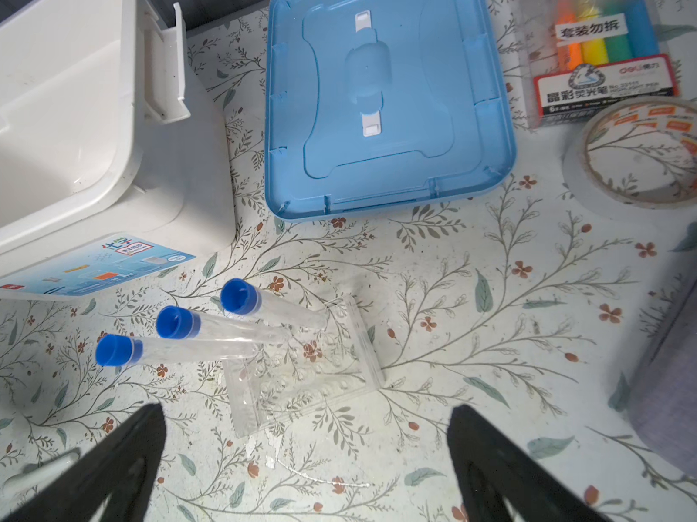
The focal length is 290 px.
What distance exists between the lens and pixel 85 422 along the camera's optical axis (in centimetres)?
30.9

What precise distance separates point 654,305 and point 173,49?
402 millimetres

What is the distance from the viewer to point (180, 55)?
0.200 m

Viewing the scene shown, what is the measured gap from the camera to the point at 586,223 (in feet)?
0.887

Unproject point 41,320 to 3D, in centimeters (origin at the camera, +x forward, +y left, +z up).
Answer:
(35.5, 43.2, -8.0)

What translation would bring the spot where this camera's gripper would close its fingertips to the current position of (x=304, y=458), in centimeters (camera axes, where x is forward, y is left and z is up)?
(17.0, 2.6, -11.8)

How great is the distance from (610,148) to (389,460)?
1.015ft

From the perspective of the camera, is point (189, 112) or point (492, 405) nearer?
point (189, 112)

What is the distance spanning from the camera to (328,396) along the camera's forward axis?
27.2cm

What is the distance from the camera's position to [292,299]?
29.9 centimetres

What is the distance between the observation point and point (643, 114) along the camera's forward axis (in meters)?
0.272

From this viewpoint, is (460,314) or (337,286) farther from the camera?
(337,286)

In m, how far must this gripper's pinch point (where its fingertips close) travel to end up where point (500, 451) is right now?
0.054

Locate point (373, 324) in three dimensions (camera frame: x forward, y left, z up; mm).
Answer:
(281, -20, -55)

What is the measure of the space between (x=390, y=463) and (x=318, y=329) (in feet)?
0.387

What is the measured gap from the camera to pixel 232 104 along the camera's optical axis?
0.378 meters

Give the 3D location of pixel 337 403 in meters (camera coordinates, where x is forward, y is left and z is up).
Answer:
(0.270, 0.012, -0.122)

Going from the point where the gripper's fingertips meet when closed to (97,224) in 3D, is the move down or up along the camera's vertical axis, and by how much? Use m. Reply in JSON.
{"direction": "up", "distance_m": 0.074}

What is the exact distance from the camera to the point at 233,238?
1.049 ft

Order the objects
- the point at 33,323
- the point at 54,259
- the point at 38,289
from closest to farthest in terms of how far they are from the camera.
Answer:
the point at 54,259 → the point at 38,289 → the point at 33,323

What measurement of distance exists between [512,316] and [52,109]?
53.6cm

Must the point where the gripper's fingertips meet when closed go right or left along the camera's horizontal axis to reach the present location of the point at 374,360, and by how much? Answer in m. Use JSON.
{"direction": "right", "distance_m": 0.035}

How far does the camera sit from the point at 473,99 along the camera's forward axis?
309 millimetres

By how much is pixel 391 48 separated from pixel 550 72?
0.158 m

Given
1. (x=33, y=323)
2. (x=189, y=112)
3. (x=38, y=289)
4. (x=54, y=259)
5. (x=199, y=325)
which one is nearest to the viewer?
(x=199, y=325)

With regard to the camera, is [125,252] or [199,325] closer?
[199,325]

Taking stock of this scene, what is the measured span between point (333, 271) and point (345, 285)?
0.019 m
